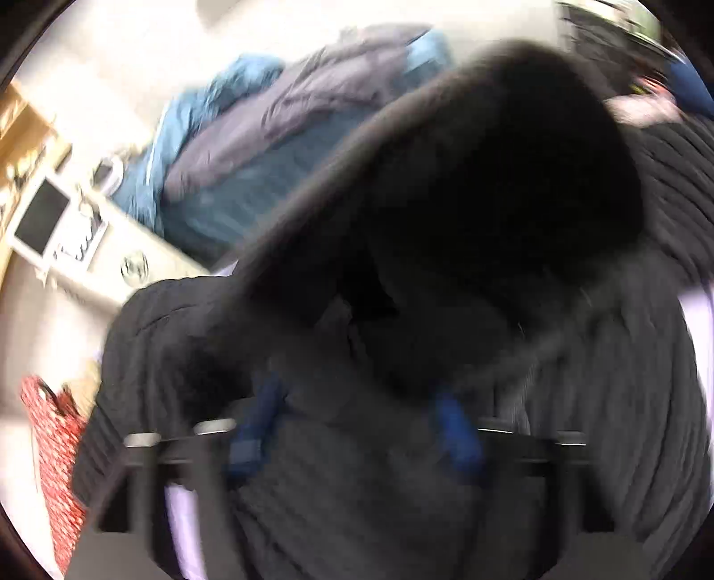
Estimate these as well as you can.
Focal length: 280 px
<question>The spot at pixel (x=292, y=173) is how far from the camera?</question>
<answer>Roughly 77.6 cm</answer>
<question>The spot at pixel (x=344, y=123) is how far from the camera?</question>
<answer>Roughly 57.0 cm</answer>
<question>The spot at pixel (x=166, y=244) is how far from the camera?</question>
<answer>Roughly 98.7 cm</answer>
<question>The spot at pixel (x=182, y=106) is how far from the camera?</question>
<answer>Roughly 100.1 cm</answer>
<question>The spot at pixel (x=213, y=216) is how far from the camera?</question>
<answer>Roughly 114.1 cm</answer>
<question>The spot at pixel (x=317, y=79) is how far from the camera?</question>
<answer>Roughly 49.1 cm</answer>
